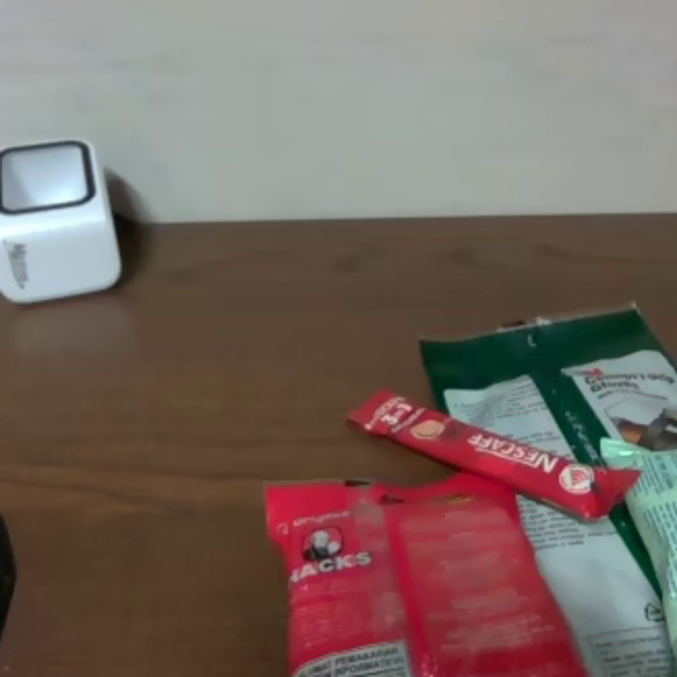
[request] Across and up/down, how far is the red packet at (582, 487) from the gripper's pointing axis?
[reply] 0.103 metres to the right and 0.114 metres down
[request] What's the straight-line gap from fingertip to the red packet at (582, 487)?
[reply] 0.220 metres
